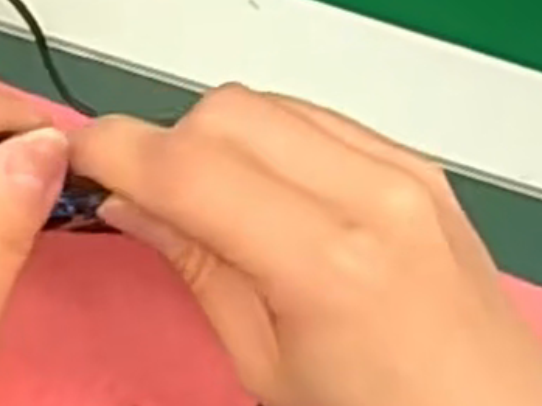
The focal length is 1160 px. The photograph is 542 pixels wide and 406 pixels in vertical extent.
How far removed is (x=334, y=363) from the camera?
23.5 cm

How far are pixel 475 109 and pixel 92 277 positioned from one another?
0.476 feet

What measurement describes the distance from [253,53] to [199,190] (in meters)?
0.178

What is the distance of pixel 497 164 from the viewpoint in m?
0.414

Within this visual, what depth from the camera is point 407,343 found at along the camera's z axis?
0.234 m

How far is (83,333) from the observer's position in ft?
1.187

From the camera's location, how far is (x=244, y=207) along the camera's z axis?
0.231m

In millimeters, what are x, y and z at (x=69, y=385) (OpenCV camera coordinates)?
(-64, 57, 358)

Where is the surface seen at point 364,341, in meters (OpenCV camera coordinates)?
(0.019, 0.028, 0.231)

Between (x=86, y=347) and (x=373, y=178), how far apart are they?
15.5 centimetres

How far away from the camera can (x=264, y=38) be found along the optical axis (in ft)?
1.330

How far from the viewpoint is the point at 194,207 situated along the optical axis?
0.232m

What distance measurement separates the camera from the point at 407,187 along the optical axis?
240mm

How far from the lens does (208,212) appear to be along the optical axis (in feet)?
0.759

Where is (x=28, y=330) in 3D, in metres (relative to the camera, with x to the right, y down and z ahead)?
(-0.076, 0.040, 0.357)
